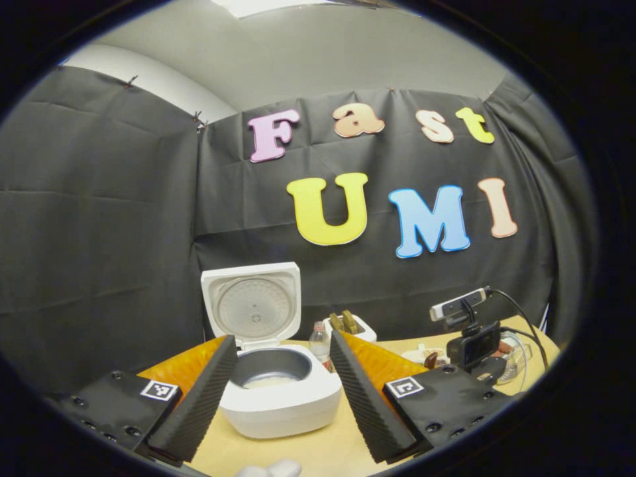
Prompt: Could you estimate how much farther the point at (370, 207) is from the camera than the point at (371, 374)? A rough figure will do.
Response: That's about 32 in.

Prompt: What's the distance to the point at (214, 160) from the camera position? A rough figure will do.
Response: Around 41 in.

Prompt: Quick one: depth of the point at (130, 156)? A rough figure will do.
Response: Looks like 24 in.

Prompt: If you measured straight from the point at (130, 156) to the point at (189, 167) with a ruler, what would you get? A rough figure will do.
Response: About 16 in, straight-line.

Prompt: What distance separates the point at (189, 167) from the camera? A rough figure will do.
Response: 39 in.

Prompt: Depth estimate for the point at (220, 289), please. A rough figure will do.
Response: The depth is 19 in.

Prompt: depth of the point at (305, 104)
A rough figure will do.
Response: The depth is 39 in.

